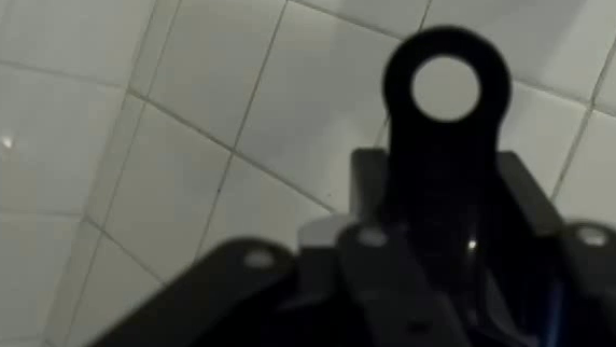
Question: Q: distance between point x=5, y=5 and point x=551, y=82 (cm)? Round it.
Answer: 37 cm

Question: Q: distance between point x=559, y=178 and point x=263, y=285 (cm)? Round it.
Answer: 31 cm

Question: Q: distance between point x=320, y=164 and point x=298, y=41 (cm)? Round it.
Answer: 9 cm

Question: What's the z-distance of point x=263, y=285 from the camera (cm)? Round it.
Answer: 11 cm

